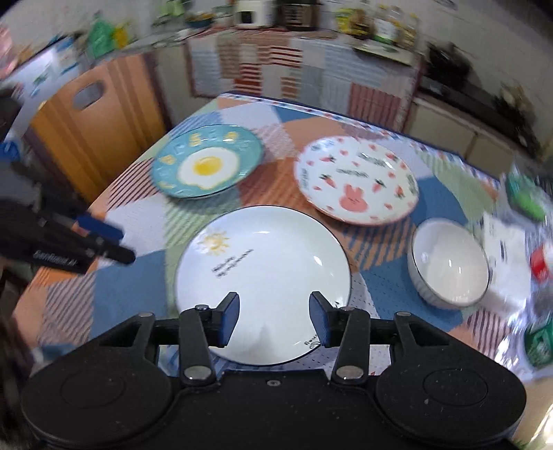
<question>From the camera, how far is the spot at (x=383, y=130)?</question>
<answer>486 mm</answer>
<question>For my depth test, please say which of the spot at (x=205, y=70) and the spot at (x=186, y=204) is the farther object.</question>
<answer>the spot at (x=205, y=70)</answer>
<question>Work out whether the spot at (x=435, y=91) or the spot at (x=242, y=323) is the more distant one.</question>
<answer>the spot at (x=435, y=91)</answer>
<question>Between the spot at (x=301, y=106) and the spot at (x=365, y=74), which is at greater depth?</question>
<answer>the spot at (x=365, y=74)</answer>
<question>Say how far the spot at (x=365, y=74) is from the spot at (x=242, y=323).</question>
<answer>1210 mm</answer>
<question>How far are the spot at (x=186, y=204) and the spot at (x=205, y=70) from each other?</question>
<answer>1447 mm</answer>
<question>Can you measure the spot at (x=435, y=91) to the spot at (x=301, y=106)?</question>
<answer>868 mm</answer>
